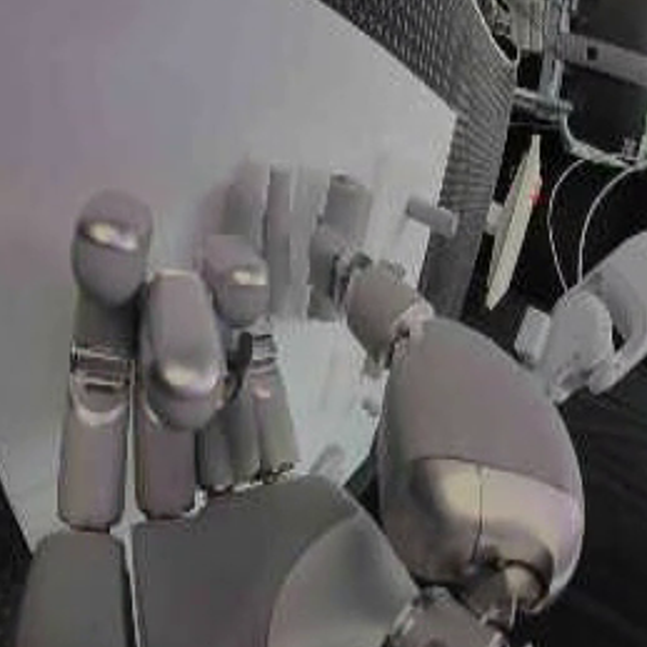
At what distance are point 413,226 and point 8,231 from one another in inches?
11.57

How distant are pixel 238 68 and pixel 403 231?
19.8 cm

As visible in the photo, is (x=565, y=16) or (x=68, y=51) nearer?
(x=68, y=51)

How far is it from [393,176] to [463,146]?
0.663 ft

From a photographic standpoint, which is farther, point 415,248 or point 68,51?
point 415,248

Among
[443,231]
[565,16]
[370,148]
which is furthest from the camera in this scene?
[565,16]

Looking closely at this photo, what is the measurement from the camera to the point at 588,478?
1.151 metres

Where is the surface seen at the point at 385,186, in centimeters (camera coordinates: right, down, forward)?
(4.6, -7.9, 23.3)

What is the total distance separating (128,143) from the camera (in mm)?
92

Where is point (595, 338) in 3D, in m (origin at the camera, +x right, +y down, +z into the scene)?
(0.322, 0.021, 0.327)

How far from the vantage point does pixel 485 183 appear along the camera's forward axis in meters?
0.543

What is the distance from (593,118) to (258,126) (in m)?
1.331

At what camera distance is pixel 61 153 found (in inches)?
2.98

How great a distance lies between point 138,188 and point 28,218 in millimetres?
39

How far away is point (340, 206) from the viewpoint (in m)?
0.159

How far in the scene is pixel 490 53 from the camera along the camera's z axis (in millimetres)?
367

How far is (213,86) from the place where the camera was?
10.9 centimetres

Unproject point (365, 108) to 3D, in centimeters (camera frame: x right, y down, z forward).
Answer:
(2.7, -10.4, 18.6)

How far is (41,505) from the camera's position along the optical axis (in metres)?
0.105

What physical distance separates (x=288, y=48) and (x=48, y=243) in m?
0.116

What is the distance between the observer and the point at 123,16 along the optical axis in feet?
0.241

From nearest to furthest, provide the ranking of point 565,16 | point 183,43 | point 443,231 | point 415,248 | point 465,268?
point 183,43, point 443,231, point 415,248, point 465,268, point 565,16

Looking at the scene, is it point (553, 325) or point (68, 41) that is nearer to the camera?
point (68, 41)
